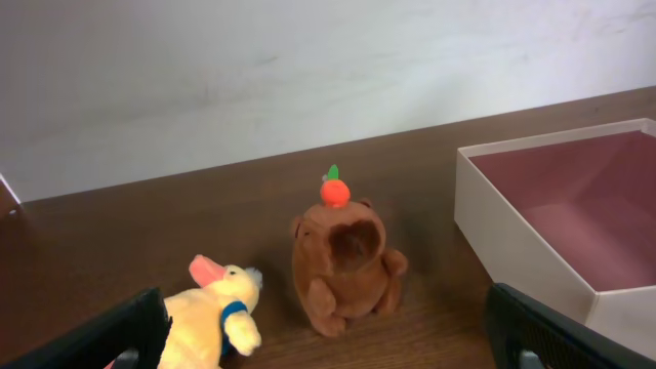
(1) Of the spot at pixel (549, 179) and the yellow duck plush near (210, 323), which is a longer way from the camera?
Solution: The spot at pixel (549, 179).
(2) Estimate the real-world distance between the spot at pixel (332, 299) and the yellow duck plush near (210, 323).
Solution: 4 inches.
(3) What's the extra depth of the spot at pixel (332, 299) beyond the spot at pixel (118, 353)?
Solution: 7 inches.
